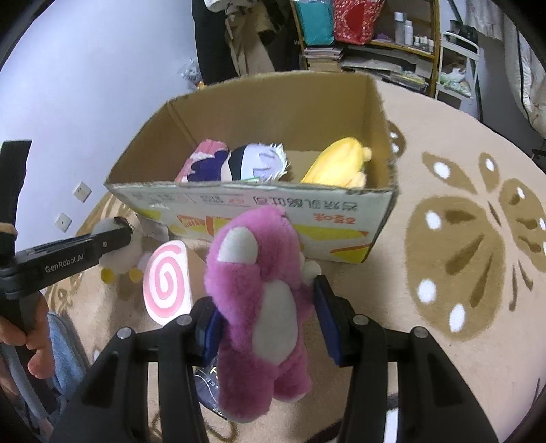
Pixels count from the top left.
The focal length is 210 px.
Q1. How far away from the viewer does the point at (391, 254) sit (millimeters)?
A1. About 176 mm.

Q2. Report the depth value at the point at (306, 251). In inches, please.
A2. That's 6.8 in.

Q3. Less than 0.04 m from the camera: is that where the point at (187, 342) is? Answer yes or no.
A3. No.

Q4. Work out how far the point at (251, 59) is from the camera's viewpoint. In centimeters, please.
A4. 86.1 cm from the camera.

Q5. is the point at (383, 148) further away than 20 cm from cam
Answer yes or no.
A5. No.

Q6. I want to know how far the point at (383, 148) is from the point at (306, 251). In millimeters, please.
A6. 101 mm or so.

